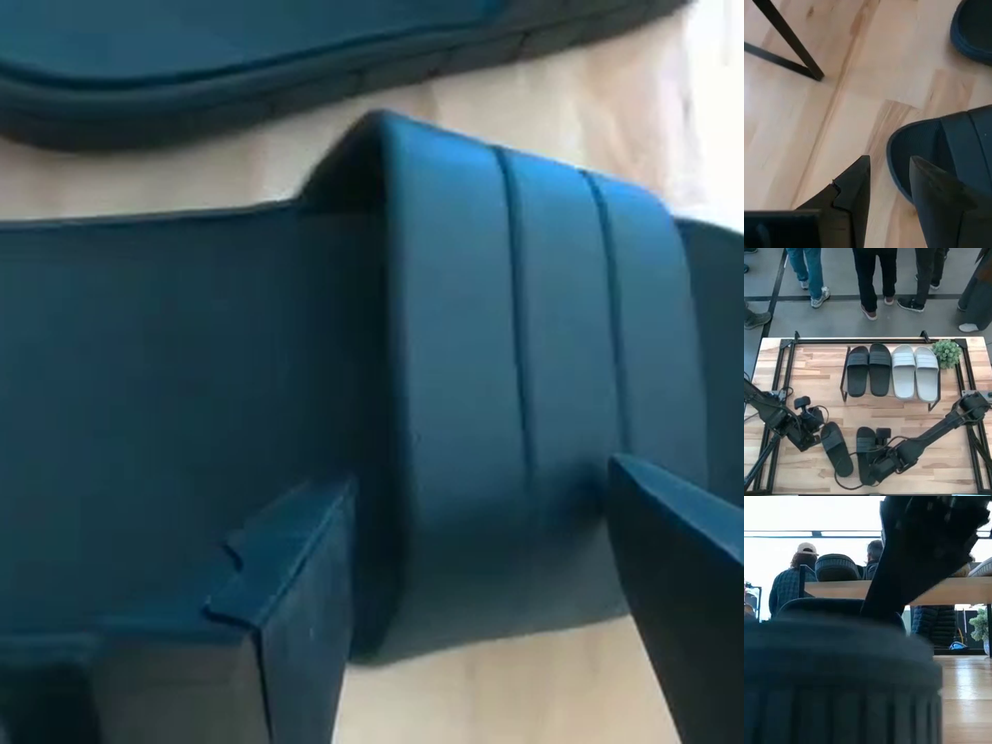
> How distant is the black slide near (301, 372) from the gripper fingertips, in inches? Roughly is fine.
2
